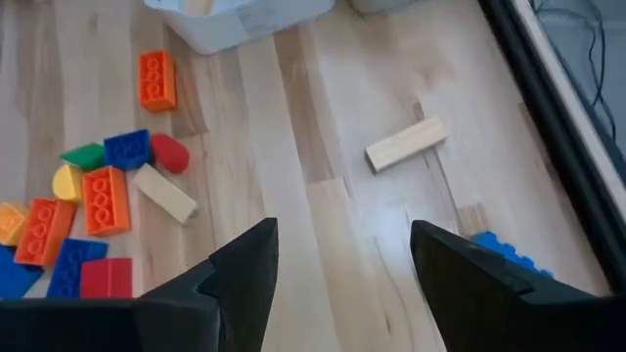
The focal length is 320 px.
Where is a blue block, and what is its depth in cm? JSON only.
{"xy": [127, 147], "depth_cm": 32.7}
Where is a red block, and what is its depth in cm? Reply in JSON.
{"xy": [105, 273], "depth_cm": 28.3}
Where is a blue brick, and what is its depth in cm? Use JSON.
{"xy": [18, 275], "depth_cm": 30.3}
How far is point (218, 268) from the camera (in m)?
0.069
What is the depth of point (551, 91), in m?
0.290
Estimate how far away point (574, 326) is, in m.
0.047
